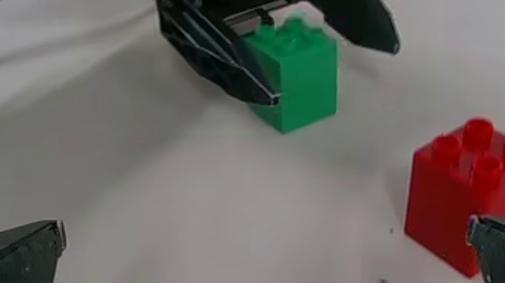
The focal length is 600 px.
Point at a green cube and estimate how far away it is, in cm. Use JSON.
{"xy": [296, 53], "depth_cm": 26.1}
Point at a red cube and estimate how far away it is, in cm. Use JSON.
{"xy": [472, 170], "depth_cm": 18.9}
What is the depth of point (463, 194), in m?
0.191
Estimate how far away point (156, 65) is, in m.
0.349
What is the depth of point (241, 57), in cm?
25.8
